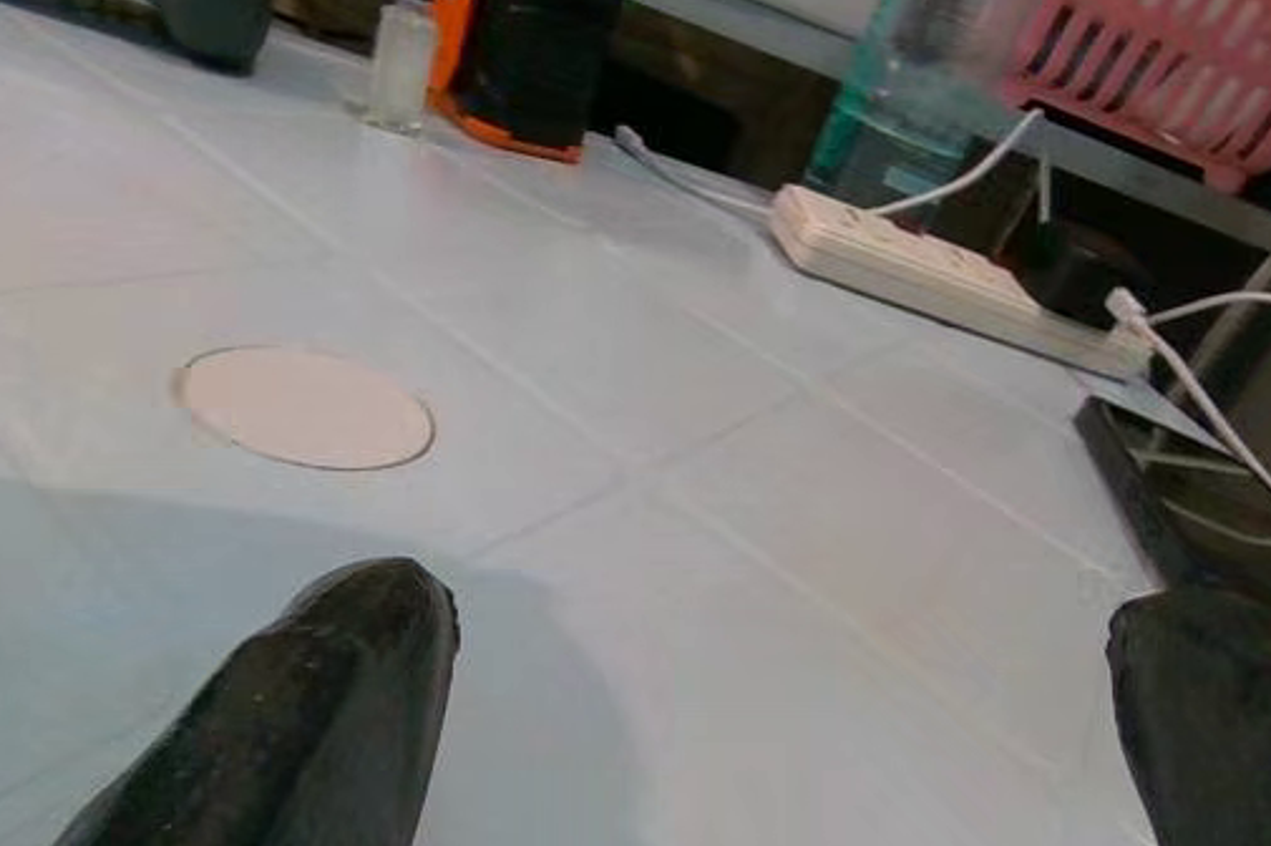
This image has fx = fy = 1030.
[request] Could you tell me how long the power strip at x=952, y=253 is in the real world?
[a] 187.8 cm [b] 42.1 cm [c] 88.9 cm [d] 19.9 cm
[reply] d
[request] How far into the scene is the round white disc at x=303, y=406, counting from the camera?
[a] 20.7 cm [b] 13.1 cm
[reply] a
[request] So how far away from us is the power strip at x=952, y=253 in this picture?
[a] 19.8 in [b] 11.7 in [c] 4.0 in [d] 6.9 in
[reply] a
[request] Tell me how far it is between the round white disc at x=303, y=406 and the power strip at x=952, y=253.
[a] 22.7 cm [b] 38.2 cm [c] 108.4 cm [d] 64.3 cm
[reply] b
